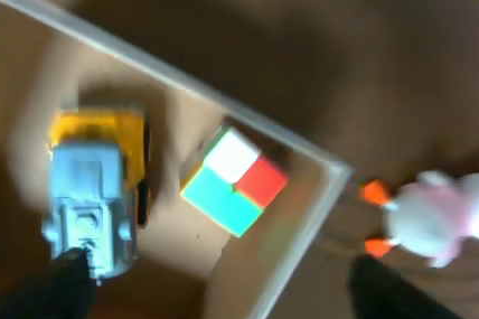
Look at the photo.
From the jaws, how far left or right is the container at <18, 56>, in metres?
Left: 0.12 m
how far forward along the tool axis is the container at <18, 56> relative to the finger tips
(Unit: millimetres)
141 mm
